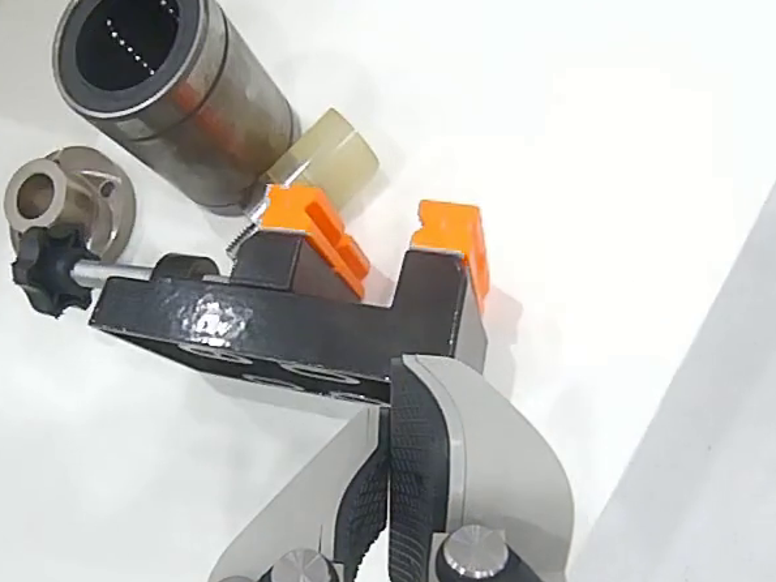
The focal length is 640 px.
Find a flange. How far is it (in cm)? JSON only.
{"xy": [68, 201], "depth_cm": 23.0}
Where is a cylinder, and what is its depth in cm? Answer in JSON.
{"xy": [179, 69], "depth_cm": 16.9}
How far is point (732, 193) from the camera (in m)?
0.201
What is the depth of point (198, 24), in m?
0.170
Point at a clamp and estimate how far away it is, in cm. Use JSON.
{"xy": [294, 317], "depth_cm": 16.2}
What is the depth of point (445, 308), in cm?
15.6
